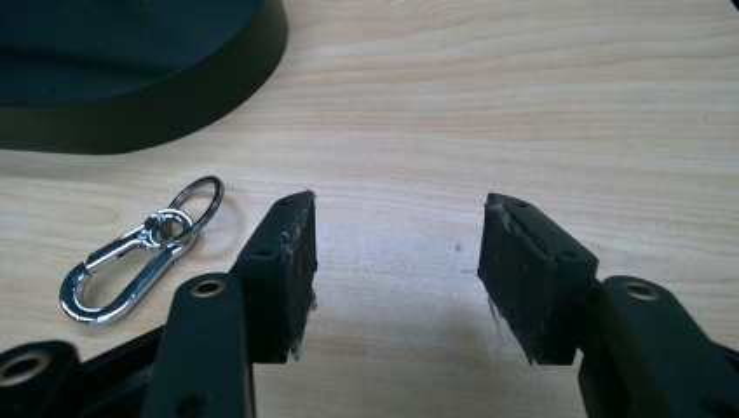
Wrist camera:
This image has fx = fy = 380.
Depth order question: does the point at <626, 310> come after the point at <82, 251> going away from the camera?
No.
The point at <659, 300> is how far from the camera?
About 6.3 centimetres.
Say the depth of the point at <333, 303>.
About 12.6 centimetres.
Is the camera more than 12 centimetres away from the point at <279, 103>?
Yes.
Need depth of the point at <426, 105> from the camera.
About 17.1 centimetres.
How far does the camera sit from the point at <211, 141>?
About 17.0 centimetres.
